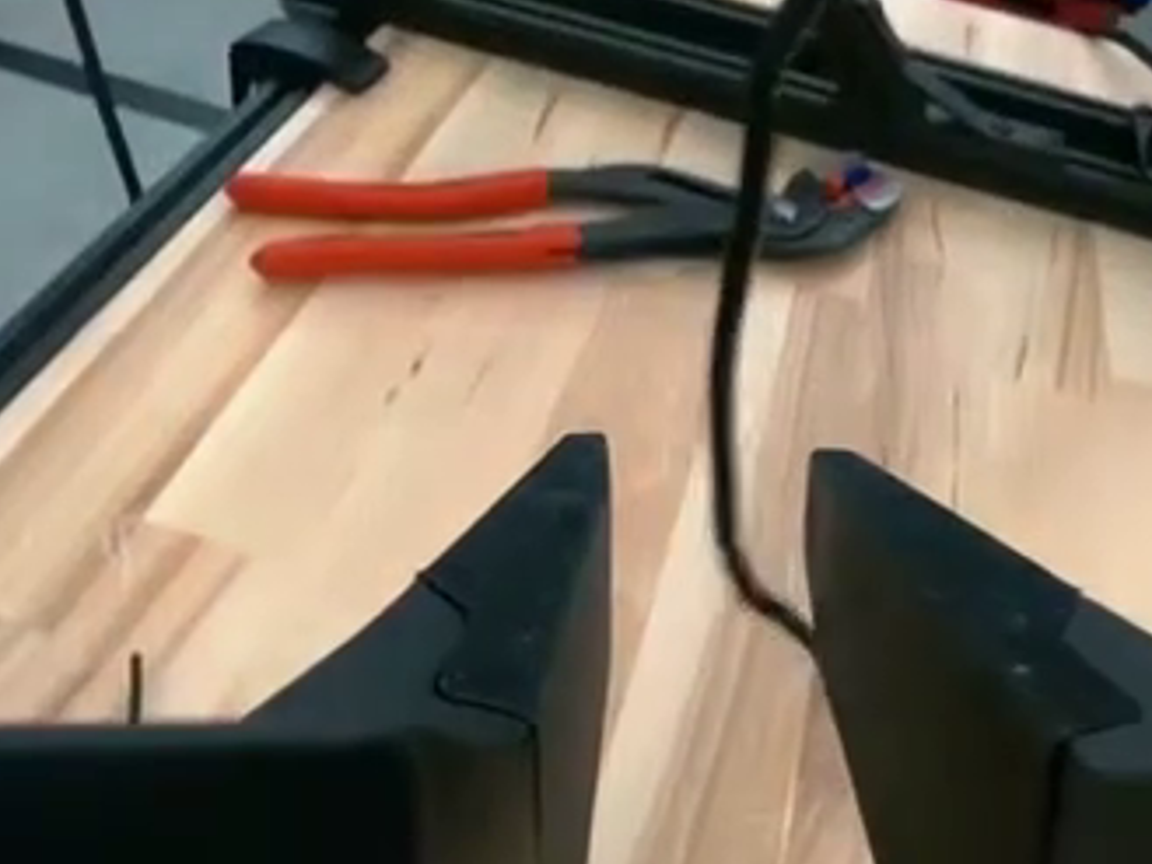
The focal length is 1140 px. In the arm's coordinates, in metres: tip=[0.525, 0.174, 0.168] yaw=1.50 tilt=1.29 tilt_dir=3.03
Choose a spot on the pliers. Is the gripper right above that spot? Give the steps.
Pliers: at (481, 253)
Going straight down, the gripper lands: below the image
Error right in the image: about -0.035 m
Error up in the image: about 0.233 m
Image right, in the arm's axes = (cos(yaw), sin(yaw)) = (cos(1.50), sin(1.50)) = (0.071, 0.997)
Image up, in the arm's axes = (-sin(yaw), cos(yaw)) = (-0.997, 0.071)
Move = error right * image right + error up * image up = -0.035 * (0.071, 0.997) + 0.233 * (-0.997, 0.071) = (-0.235, -0.018) m
New position = tip + move = (0.525, 0.174) + (-0.235, -0.018) = (0.290, 0.156) m
Length of the move = sqrt((-0.235)^2 + (-0.018)^2) = 0.236 m
Lined up (within 0.02 m)? 0.236 >= 0.02, so no
